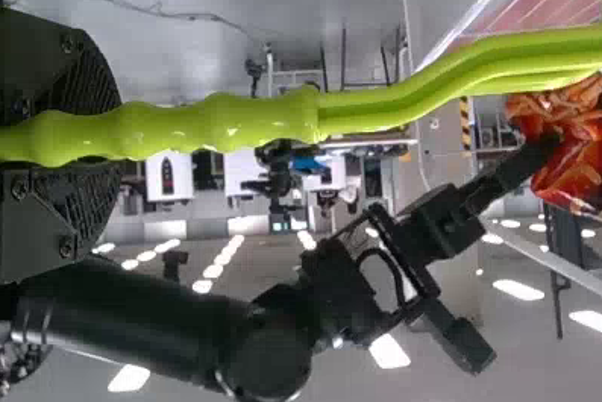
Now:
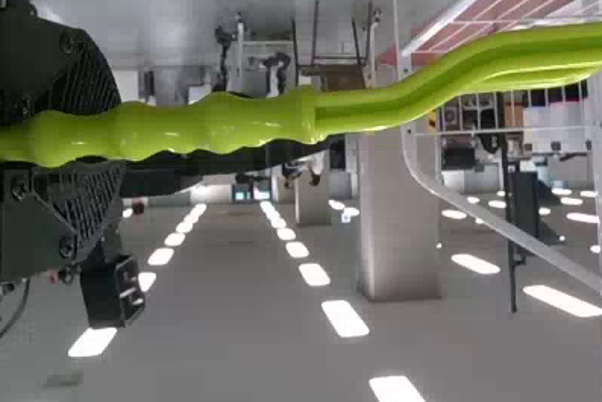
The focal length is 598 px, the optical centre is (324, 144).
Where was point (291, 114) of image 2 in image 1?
moved
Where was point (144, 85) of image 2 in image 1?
hidden
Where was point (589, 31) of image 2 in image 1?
moved
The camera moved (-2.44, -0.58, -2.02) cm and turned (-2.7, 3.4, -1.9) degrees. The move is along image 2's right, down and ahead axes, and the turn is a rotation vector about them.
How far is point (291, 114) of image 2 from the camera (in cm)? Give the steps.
Same point in image 1: it moved, so can't triangulate
Depth by eye ≈ 14.8 cm
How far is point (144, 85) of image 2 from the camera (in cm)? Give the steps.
Same point in image 1: hidden, so can't triangulate
Depth by eye ≈ 556.5 cm
